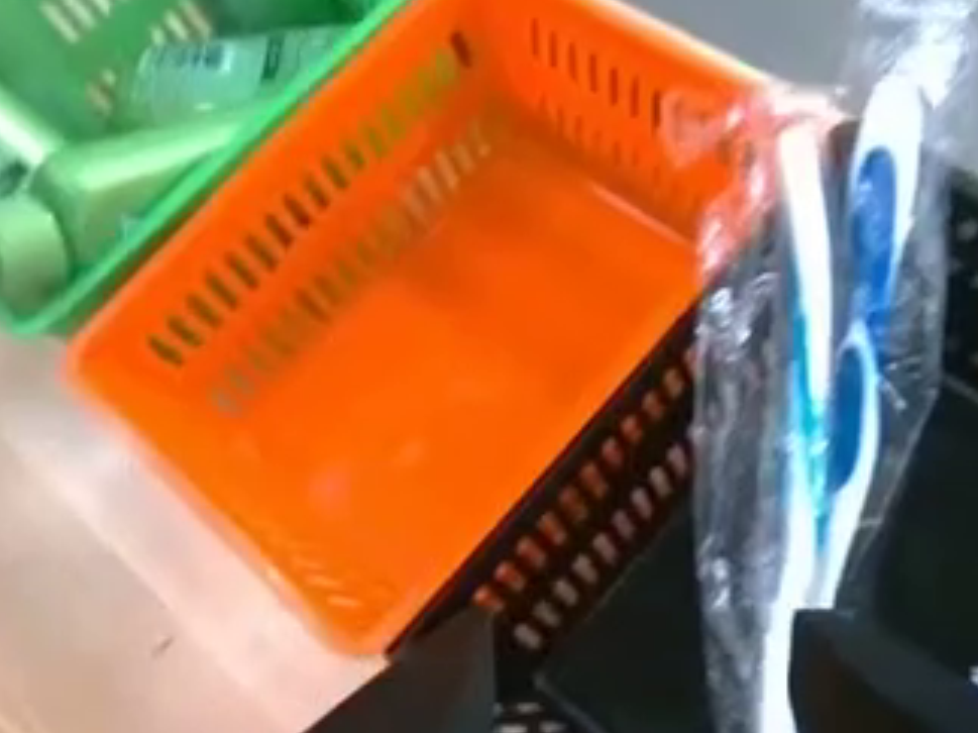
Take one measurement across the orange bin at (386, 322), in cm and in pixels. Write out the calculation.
Physical size: about 15.2 cm
Edges: (210, 514), (676, 34)
Size in the image = sqrt((676 - 210)^2 + (514 - 34)^2) = 669 px
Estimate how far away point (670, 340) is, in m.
0.204
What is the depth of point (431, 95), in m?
0.267
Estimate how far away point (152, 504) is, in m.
0.279
